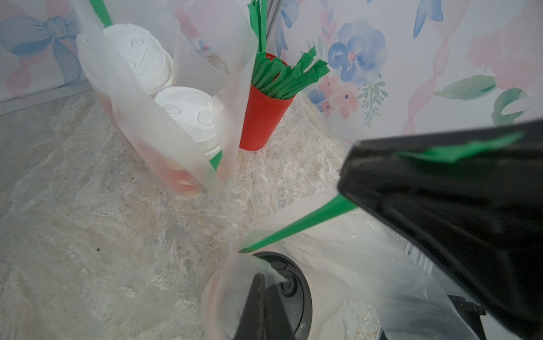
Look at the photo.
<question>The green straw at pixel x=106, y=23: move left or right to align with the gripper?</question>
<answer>Right.</answer>
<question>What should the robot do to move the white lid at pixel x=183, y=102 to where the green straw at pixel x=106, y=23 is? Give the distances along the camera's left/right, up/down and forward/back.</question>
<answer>9.2 cm left, 8.7 cm up, 1.1 cm forward.</answer>
